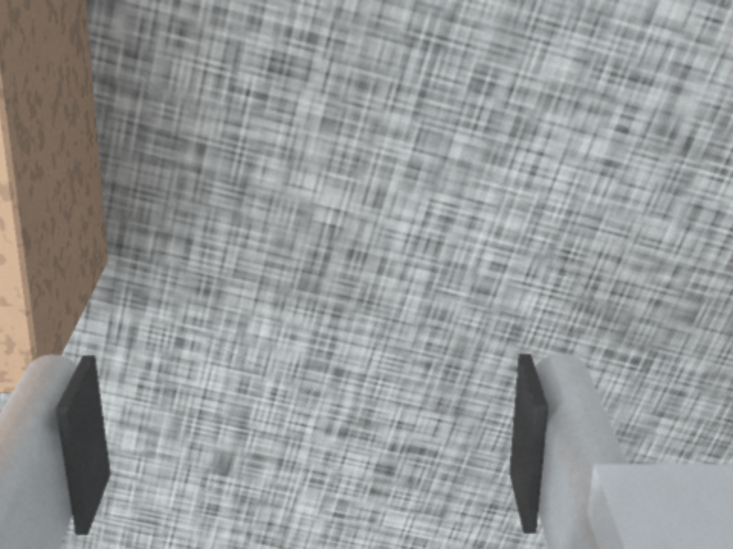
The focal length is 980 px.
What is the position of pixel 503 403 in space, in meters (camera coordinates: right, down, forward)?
(0.035, 0.033, 0.255)

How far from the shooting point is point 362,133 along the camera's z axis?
0.221m

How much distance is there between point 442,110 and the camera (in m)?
0.218

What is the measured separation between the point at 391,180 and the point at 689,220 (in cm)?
7.1

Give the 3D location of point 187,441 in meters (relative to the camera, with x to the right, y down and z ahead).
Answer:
(-0.047, 0.044, 0.259)

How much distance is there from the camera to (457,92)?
0.217 meters

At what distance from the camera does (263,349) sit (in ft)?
0.809

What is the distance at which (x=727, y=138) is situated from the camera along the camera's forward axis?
0.222 meters

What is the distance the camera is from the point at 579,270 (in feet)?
0.779

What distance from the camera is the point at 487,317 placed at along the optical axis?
0.243 meters

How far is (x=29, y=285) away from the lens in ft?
0.572

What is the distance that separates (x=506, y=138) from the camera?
0.727 ft

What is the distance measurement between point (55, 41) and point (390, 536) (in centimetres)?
16.2

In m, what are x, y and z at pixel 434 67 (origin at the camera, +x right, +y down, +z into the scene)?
(0.015, -0.045, 0.214)

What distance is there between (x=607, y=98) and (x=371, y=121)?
5.2 centimetres

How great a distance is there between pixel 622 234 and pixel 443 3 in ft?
0.229

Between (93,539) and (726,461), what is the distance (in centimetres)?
17.5
